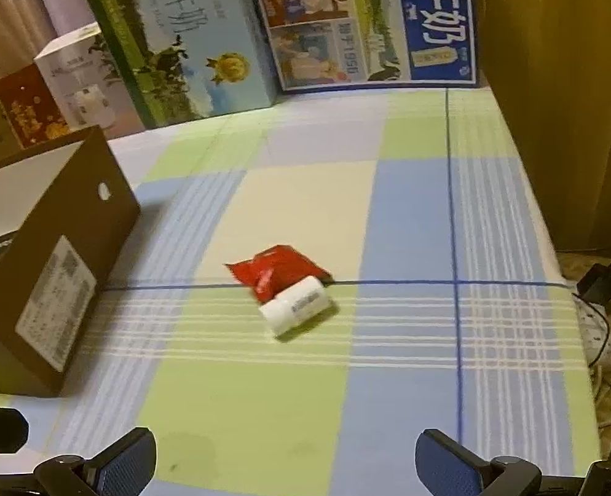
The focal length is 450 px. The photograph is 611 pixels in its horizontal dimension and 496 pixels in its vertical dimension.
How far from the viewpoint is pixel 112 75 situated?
0.597 meters

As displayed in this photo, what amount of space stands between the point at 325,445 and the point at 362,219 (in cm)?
21.3

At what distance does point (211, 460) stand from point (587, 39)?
2.470 ft

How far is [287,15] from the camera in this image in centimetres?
56.0

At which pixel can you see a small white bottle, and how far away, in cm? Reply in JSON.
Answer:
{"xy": [297, 306], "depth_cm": 32.5}

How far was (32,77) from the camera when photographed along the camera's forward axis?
611mm

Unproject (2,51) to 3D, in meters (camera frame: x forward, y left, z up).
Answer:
(1.439, 1.182, 0.851)

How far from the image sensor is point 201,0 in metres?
0.516

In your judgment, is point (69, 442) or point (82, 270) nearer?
point (69, 442)

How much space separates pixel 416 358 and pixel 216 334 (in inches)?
6.02

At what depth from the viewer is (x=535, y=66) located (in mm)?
621

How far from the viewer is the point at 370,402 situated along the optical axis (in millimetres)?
279

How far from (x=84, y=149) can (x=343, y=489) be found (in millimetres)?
369

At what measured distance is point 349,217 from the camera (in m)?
0.418

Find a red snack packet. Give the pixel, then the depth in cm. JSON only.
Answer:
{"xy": [278, 267], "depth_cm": 34.6}

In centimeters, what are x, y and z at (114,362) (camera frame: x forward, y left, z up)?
(34.5, 15.7, -9.0)

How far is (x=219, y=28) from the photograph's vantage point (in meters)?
0.545

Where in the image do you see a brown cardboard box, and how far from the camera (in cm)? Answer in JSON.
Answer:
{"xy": [40, 292], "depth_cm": 32.2}

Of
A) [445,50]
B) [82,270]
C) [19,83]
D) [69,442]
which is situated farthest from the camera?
[19,83]

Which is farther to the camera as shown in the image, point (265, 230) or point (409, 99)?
point (409, 99)
